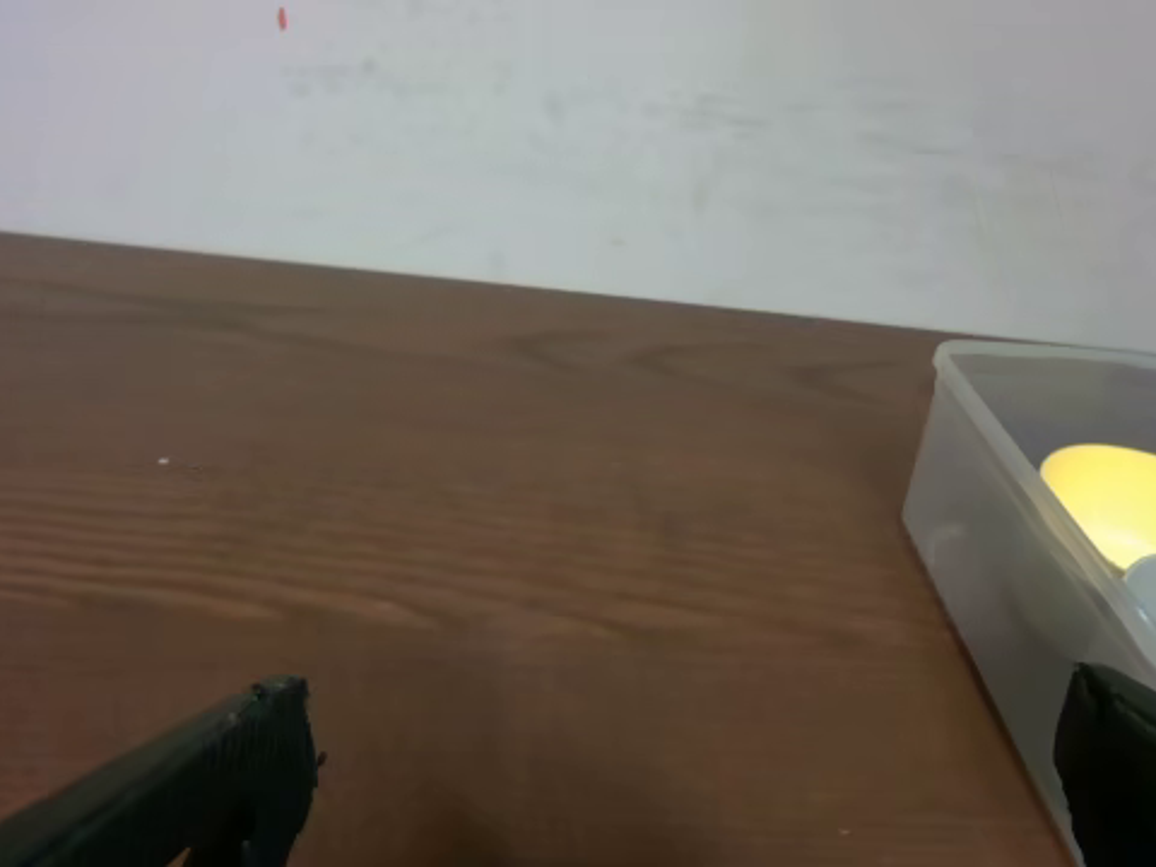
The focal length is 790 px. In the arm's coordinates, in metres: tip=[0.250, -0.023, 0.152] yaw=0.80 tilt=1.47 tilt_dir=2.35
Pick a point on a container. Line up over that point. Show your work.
Container: at (1041, 605)
Going straight down, the gripper lands: below the image
Gap right in the image ≈ 0.151 m
Gap up in the image ≈ 0.141 m
Image right, in the arm's axes = (cos(yaw), sin(yaw)) = (cos(0.80), sin(0.80)) = (0.697, 0.717)
Image up, in the arm's axes = (-sin(yaw), cos(yaw)) = (-0.717, 0.697)
Move = gap right * image right + gap up * image up = 0.151 * (0.697, 0.717) + 0.141 * (-0.717, 0.697) = (0.004, 0.207) m
Goal = tip + move = (0.250, -0.023) + (0.004, 0.207) = (0.254, 0.184) m
Length of the move = sqrt(0.004^2 + 0.207^2) = 0.207 m
Lined up already (within 0.02 m)? 0.207 >= 0.02, so no
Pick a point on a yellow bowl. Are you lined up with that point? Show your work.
Yellow bowl: at (1149, 506)
Going straight down, the gripper lands: below the image
Gap right in the image ≈ 0.247 m
Gap up in the image ≈ 0.230 m
Image right, in the arm's axes = (cos(yaw), sin(yaw)) = (cos(0.80), sin(0.80)) = (0.697, 0.717)
Image up, in the arm's axes = (-sin(yaw), cos(yaw)) = (-0.717, 0.697)
Move = gap right * image right + gap up * image up = 0.247 * (0.697, 0.717) + 0.230 * (-0.717, 0.697) = (0.007, 0.337) m
Goal = tip + move = (0.250, -0.023) + (0.007, 0.337) = (0.257, 0.314) m
Length of the move = sqrt(0.007^2 + 0.337^2) = 0.337 m
Lined up (within 0.02 m)? 0.337 >= 0.02, so no
